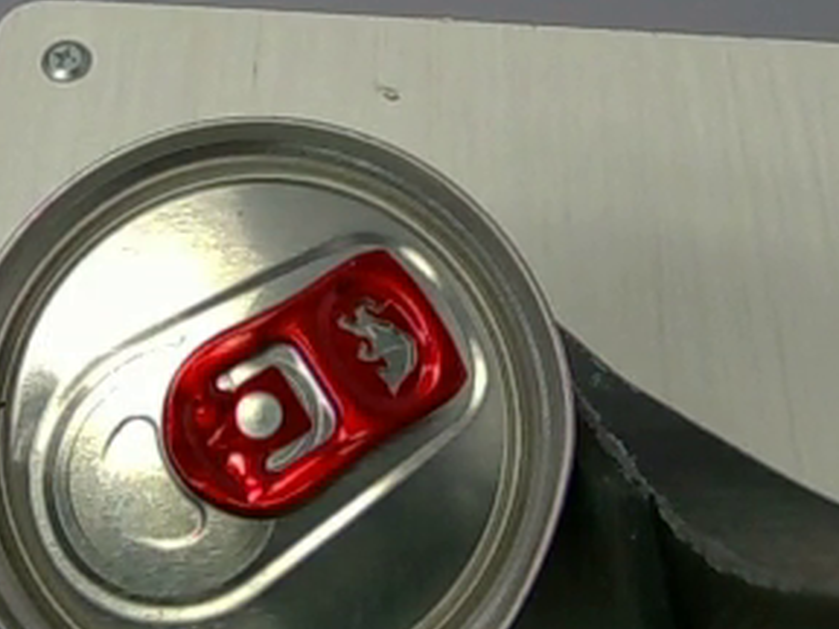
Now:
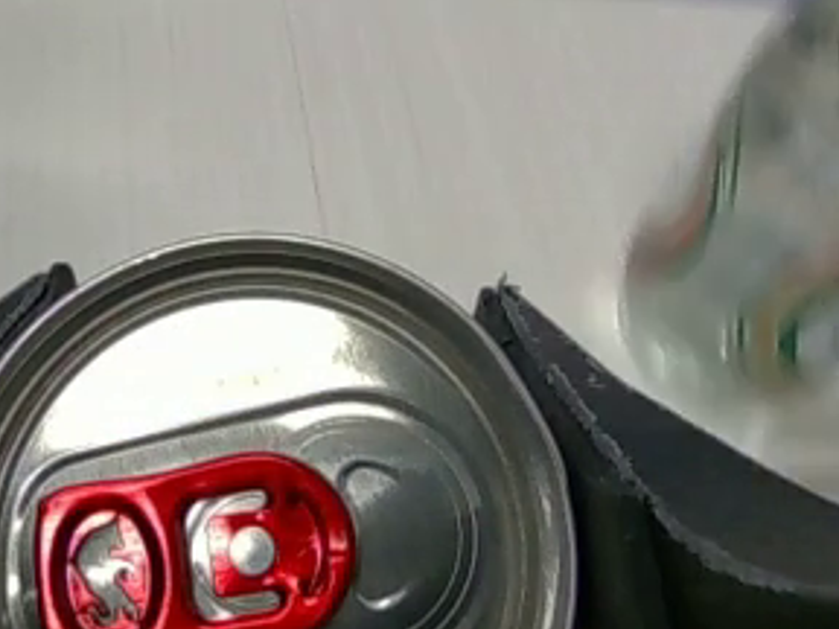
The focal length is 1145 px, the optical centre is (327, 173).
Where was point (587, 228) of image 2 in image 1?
out of view
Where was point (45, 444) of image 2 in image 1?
moved
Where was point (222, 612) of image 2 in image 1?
moved
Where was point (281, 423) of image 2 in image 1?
moved
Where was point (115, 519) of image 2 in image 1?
moved
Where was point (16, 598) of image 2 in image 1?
moved
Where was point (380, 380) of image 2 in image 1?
moved
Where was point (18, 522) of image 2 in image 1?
moved
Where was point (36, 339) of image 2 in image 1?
on the gripper
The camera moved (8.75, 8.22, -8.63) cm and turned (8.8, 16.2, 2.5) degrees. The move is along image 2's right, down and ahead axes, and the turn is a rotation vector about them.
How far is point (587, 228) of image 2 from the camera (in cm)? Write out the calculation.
Match in image 1: out of view, so can't triangulate
Depth by eye ≈ 35.6 cm
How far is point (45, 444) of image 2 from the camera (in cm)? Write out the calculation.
Match in image 1: it moved, so can't triangulate
Depth by eye ≈ 8.9 cm
